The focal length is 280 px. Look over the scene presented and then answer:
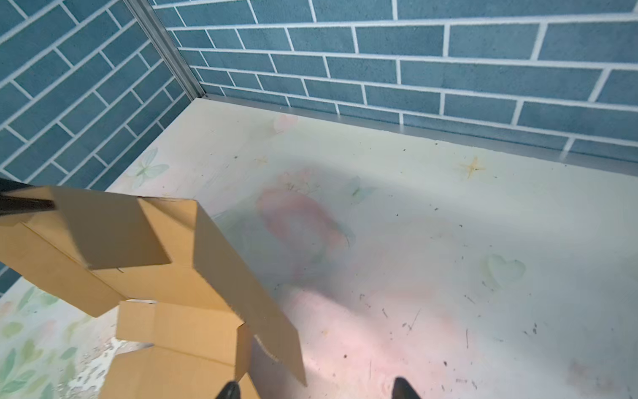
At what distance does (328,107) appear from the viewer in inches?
22.22

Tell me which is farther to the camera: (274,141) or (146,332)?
(274,141)

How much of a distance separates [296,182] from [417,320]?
26.2 cm

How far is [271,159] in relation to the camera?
51.0 cm

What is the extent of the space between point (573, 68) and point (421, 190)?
185mm

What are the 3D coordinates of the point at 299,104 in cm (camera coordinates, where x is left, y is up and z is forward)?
(4.2, 17.8, 60.9)

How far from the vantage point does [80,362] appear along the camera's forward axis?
37.0 cm

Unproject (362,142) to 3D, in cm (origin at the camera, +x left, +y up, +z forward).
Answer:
(-6.9, 8.2, 46.9)

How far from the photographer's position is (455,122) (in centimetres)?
44.1

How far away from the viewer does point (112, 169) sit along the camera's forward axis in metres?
0.664

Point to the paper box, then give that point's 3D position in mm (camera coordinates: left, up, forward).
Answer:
(162, 386), at (160, -178, 267)

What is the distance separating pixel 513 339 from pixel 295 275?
0.772 feet

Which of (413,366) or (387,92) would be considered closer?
(413,366)

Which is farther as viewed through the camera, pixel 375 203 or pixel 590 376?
pixel 375 203

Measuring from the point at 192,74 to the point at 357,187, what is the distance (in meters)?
0.575

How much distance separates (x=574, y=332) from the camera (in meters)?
0.250

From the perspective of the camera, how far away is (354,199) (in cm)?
40.6

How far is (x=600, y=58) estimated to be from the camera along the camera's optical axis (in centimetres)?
30.4
